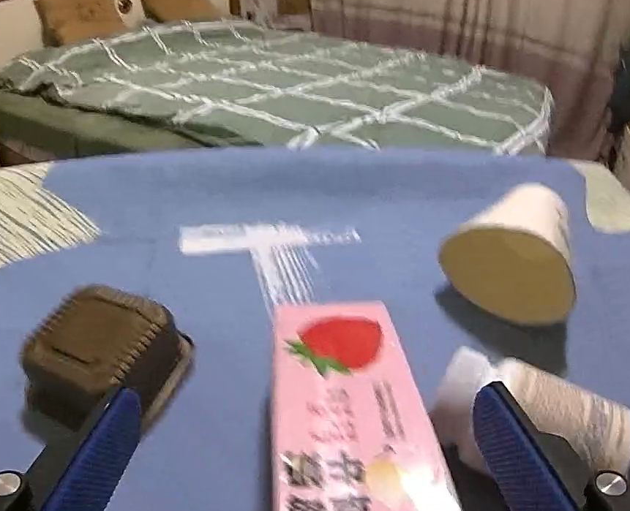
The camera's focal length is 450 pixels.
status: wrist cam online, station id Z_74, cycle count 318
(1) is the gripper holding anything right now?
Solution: No, the jaws are open with nothing clamped between them.
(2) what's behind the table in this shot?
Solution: There's a bed with a green and white patterned cover behind it.
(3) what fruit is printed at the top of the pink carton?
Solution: a red strawberry
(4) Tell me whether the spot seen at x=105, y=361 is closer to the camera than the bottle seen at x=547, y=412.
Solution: no
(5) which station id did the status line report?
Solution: The station id is Z_74.
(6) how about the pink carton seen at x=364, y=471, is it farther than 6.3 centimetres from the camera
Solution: yes
